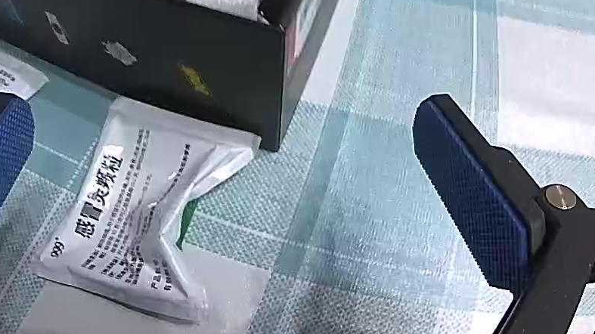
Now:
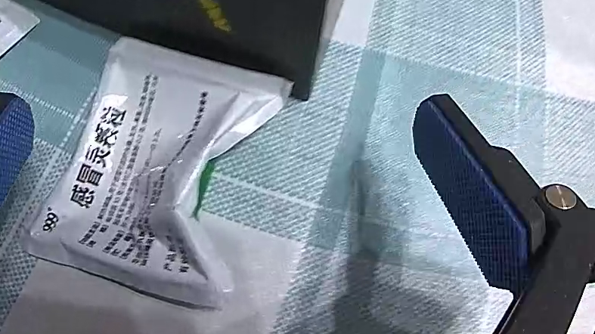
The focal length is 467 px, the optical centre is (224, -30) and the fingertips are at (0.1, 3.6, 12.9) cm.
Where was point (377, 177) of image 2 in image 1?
[336, 216]
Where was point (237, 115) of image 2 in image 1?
[214, 164]
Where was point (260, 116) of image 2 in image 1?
[234, 165]
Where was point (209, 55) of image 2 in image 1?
[192, 114]
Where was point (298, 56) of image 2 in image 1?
[265, 116]
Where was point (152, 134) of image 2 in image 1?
[144, 178]
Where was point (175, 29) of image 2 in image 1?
[164, 92]
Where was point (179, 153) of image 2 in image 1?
[166, 194]
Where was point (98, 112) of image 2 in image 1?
[99, 159]
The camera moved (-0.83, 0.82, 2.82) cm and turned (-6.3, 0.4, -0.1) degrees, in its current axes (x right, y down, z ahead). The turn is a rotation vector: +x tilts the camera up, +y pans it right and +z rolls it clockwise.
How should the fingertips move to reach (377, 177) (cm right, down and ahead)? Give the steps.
In image 1: (336, 216)
Lens distortion: significant, but it mostly cancels in the depth
Without the rotation = (336, 216) rotated by (6.3, -0.4, 0.1) degrees = (327, 154)
Disparity in x = 327 - 377 = -50 px
Pixels from centre = 327 - 224 = 103 px
Depth = (focal length * move right - pixels from centre * move ahead) / disparity = (467 * (-0.83) - 103 * 2.82) / (-50) = (-387.61 - 290.46) / (-50) = -678.07 / (-50) = 13.6 cm
Right of the camera ≈ 5.0 cm
Down from the camera ≈ 6.8 cm
From the fingertips = (right, down, depth) - fingertips = (5.0, 6.8, 13.6) - (0.1, 3.6, 12.9) = (4.9, 3.2, 0.7) cm
Between the fingers? no
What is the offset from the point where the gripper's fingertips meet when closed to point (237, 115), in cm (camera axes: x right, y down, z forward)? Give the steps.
In image 1: (214, 164)
Lens distortion: significant, but it mostly cancels in the depth
Without the rotation = (214, 164) rotated by (6.3, -0.4, 0.1) degrees = (211, 106)
Disparity in x = 211 - 237 = -26 px
Pixels from centre = 211 - 224 = -13 px
Depth = (focal length * move right - pixels from centre * move ahead) / disparity = (467 * (-0.83) - (-13) * 2.82) / (-26) = (-387.61 - (-36.66)) / (-26) = -350.95 / (-26) = 13.5 cm
Right of the camera ≈ 0.4 cm
Down from the camera ≈ 4.4 cm
From the fingertips = (right, down, depth) - fingertips = (0.4, 4.4, 13.5) - (0.1, 3.6, 12.9) = (0.3, 0.8, 0.6) cm
Between the fingers? yes
